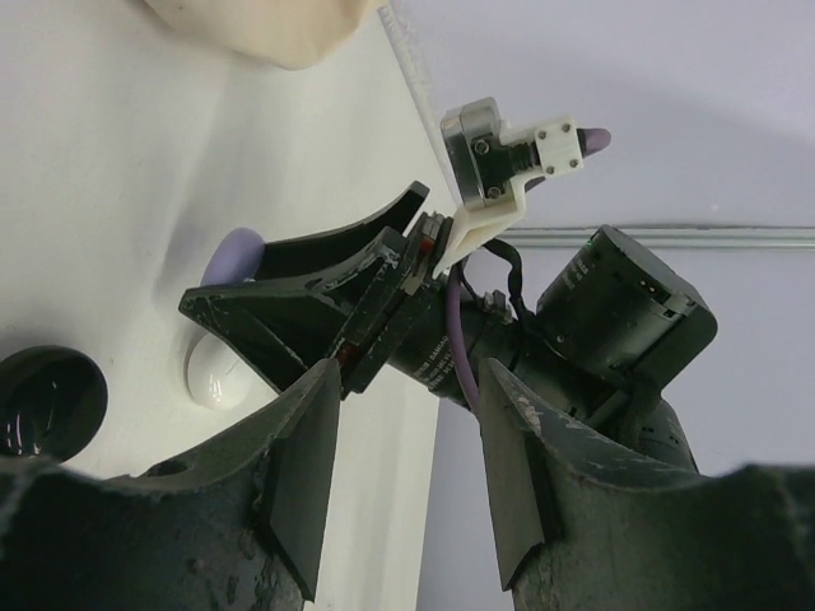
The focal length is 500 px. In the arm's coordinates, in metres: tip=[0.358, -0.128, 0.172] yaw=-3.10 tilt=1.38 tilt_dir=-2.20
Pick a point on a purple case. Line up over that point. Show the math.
Purple case: at (236, 255)
Spot straight below the gripper: (50, 355)
Offset right in the image ≈ 0.084 m
Offset up in the image ≈ 0.047 m
Image right, in the arm's axes = (cos(yaw), sin(yaw)) = (cos(-3.10), sin(-3.10)) = (-0.999, -0.042)
Image up, in the arm's axes = (-sin(yaw), cos(yaw)) = (0.042, -0.999)
Move = offset right * image right + offset up * image up = 0.084 * (-0.999, -0.042) + 0.047 * (0.042, -0.999) = (-0.082, -0.050) m
Target = tip + move = (0.358, -0.128) + (-0.082, -0.050) = (0.276, -0.178) m
Distance to move = sqrt((-0.082)^2 + (-0.050)^2) = 0.096 m
Lined up before the move (within 0.02 m)? 0.096 >= 0.02, so no
